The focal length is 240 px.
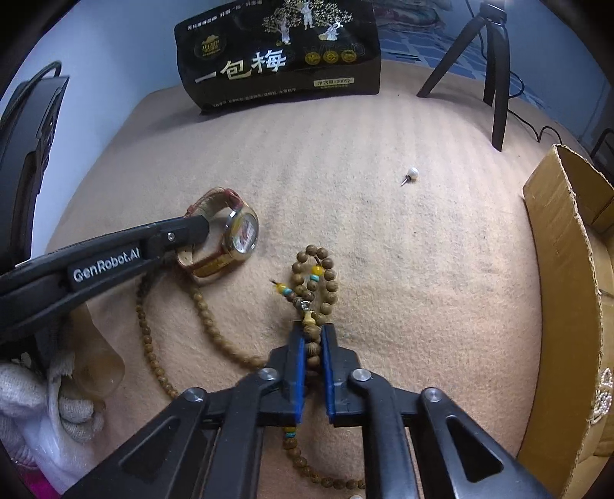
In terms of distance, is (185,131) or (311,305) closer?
(311,305)

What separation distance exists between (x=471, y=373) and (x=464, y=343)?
0.061ft

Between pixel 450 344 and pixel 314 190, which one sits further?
pixel 314 190

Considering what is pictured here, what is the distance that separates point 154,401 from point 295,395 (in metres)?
0.122

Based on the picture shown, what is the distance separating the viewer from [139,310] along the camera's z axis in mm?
143

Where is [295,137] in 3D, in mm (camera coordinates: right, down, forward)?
(-12, -121, 197)

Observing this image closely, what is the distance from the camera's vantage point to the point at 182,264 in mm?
139

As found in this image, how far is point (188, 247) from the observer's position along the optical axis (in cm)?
15.0

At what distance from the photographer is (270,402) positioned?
0.068 meters

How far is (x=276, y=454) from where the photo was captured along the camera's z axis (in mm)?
98

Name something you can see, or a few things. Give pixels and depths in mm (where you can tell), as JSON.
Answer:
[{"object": "watch", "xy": [240, 232], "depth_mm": 136}, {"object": "tripod", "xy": [495, 77]}, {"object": "open cardboard box", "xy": [564, 268]}, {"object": "pearl stud", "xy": [411, 175], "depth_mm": 158}, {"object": "black snack bag", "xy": [276, 57]}]

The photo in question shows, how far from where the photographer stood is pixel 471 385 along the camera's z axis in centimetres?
9.7

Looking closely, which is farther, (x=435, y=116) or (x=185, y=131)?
(x=185, y=131)

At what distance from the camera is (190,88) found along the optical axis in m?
0.202

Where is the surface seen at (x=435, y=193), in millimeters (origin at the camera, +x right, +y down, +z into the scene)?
(94, -54, 151)

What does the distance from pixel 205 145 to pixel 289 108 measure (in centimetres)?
10.4

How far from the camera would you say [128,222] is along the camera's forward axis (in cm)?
18.9

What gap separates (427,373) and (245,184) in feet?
0.602
